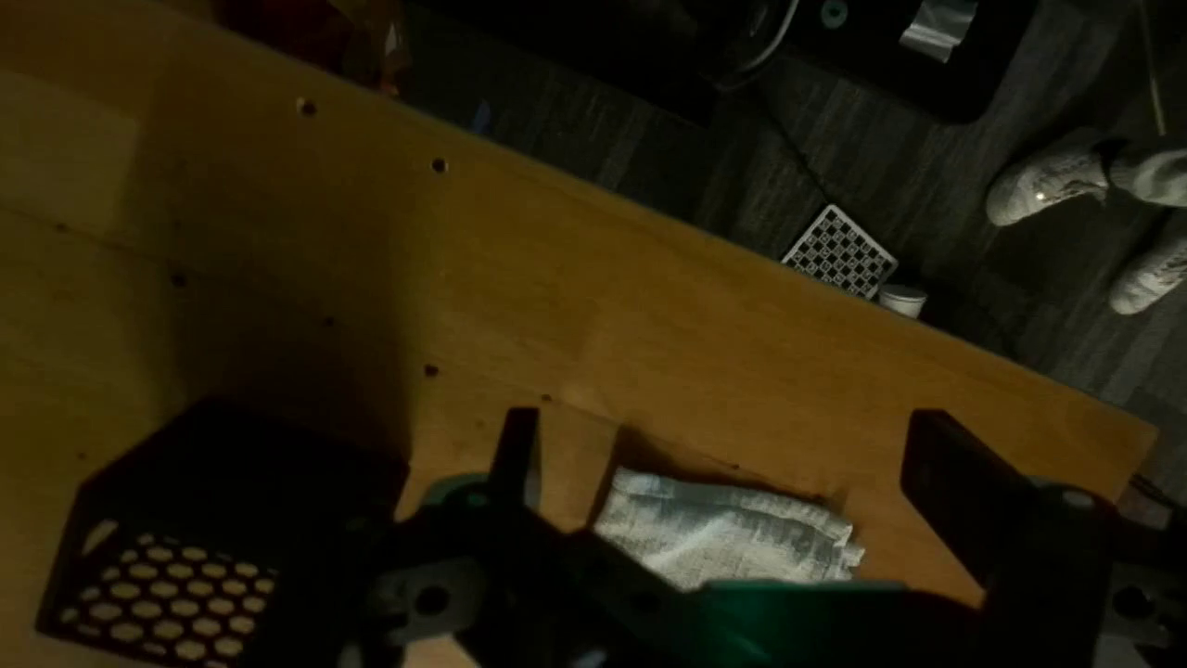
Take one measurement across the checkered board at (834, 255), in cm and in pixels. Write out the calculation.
Actual span ≈ 20.6 cm
Edge pixels: (806, 231), (876, 291)
Span in pixels = √((876 − 806)² + (291 − 231)²) = 92 px
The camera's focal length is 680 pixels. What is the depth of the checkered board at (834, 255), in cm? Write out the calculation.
Distance from the camera = focal length × actual span ÷ span in pixels = 680 × 20.6 ÷ 92 = 152.3 cm
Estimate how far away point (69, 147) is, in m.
0.389
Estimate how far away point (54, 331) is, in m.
0.412
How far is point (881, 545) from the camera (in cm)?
51.0
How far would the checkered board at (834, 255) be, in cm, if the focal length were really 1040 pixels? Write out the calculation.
Distance from the camera = focal length × actual span ÷ span in pixels = 1040 × 20.6 ÷ 92 = 232.9 cm
